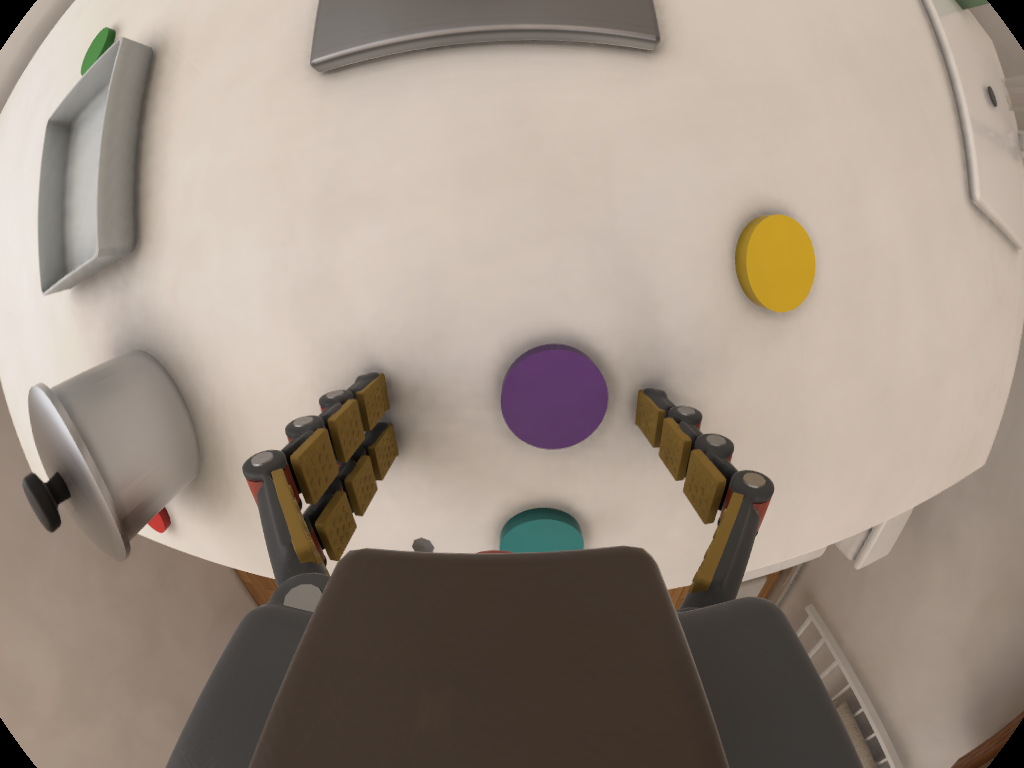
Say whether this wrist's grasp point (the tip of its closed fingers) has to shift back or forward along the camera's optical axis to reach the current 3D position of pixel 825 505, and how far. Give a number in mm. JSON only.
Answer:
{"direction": "forward", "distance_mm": 34}

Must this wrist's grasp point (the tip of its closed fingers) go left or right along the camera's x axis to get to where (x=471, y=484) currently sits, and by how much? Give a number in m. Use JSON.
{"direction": "left", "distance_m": 0.022}

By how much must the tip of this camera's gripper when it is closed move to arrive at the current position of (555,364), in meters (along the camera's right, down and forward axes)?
(0.018, -0.023, -0.013)

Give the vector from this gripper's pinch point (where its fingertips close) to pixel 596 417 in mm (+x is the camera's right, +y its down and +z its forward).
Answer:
(38, 0, -4)

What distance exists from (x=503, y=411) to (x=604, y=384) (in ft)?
0.15

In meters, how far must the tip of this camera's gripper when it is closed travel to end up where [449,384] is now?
0.03

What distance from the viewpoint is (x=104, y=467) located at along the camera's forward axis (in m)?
0.10

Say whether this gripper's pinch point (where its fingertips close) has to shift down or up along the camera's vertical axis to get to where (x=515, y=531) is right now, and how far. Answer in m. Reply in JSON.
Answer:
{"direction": "down", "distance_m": 0.064}

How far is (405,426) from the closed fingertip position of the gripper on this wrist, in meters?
0.06

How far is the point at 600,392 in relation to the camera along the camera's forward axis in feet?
0.52

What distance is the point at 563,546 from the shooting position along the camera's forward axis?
192mm

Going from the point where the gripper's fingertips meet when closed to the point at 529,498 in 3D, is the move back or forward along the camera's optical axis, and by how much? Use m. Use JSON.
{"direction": "forward", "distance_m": 0.024}

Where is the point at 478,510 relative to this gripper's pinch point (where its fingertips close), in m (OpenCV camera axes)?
(-0.019, 0.055, 0.027)

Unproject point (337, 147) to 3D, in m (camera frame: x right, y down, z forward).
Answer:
(-0.079, -0.107, 0.130)

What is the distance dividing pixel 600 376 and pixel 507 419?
45 millimetres

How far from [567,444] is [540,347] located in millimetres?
47

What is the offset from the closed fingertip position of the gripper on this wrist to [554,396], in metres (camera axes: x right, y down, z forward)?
(0.018, -0.010, -0.008)

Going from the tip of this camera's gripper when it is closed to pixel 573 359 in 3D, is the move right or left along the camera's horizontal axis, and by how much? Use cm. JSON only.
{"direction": "right", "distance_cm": 2.5}

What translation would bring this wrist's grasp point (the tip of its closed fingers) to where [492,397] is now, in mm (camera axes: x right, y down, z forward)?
(-10, -9, 3)

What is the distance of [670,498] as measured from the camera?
19.3 centimetres
